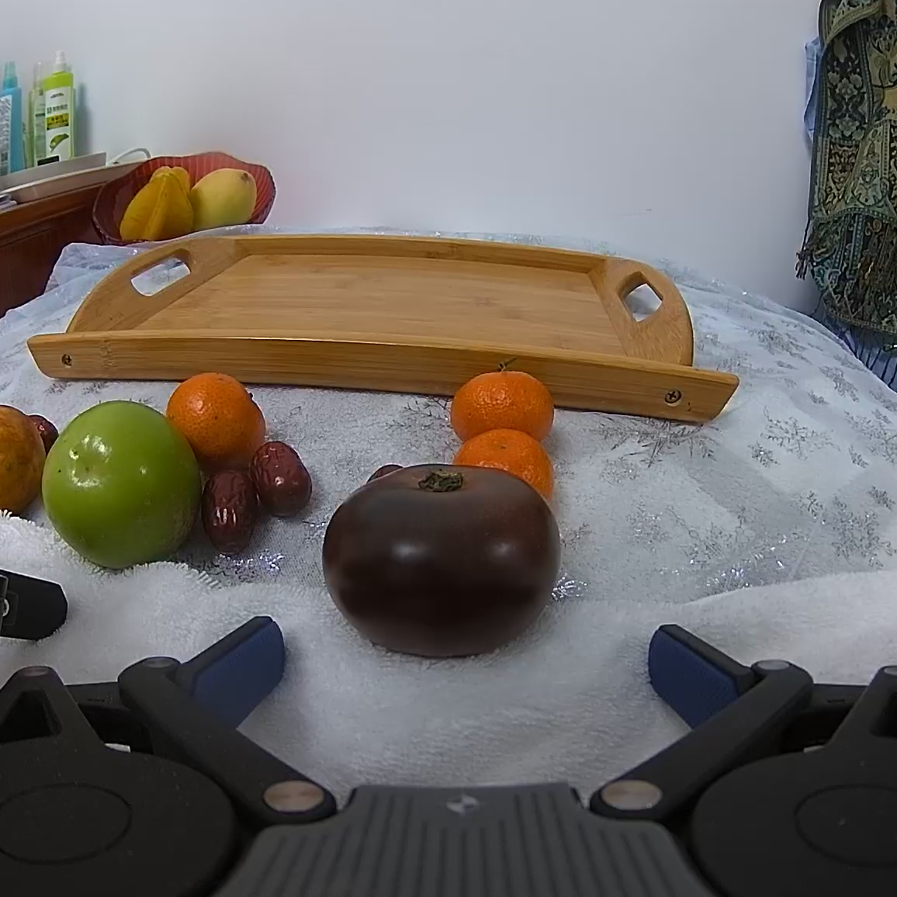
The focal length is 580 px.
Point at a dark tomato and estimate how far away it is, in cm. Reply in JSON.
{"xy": [440, 558], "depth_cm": 13.6}
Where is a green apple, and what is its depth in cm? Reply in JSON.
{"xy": [120, 484], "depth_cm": 15.5}
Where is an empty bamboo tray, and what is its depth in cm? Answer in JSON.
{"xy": [387, 306], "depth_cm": 35.0}
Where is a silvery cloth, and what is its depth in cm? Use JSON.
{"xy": [820, 493], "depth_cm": 23.5}
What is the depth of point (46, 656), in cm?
13.2
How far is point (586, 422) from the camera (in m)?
0.261
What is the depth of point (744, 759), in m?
0.066
